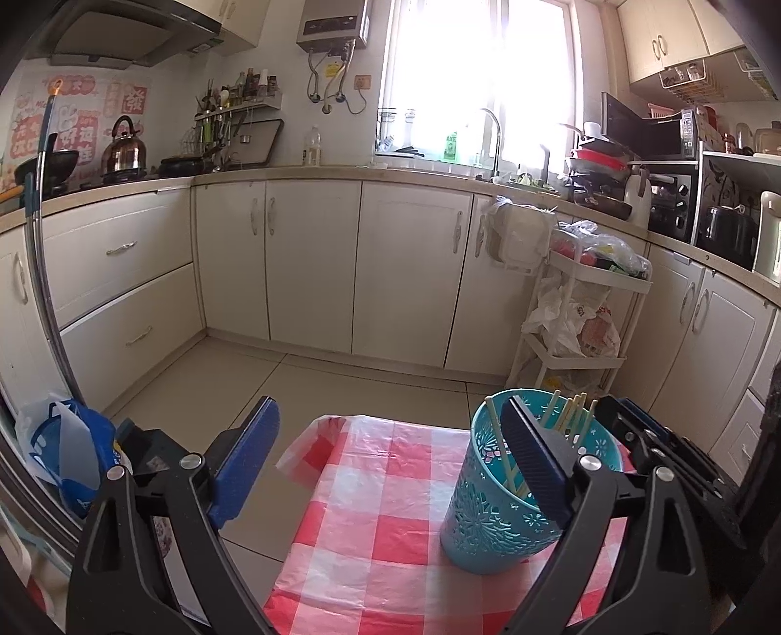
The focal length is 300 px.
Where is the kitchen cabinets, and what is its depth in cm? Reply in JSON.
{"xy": [410, 264], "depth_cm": 102.8}
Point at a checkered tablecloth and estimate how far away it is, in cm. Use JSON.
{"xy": [391, 538], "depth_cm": 24.6}
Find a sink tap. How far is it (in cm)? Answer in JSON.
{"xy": [498, 148], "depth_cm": 120.2}
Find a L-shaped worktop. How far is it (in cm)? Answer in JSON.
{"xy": [418, 178], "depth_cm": 90.6}
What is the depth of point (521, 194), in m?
0.85
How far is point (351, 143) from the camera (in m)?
1.35
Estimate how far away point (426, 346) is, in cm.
114.9
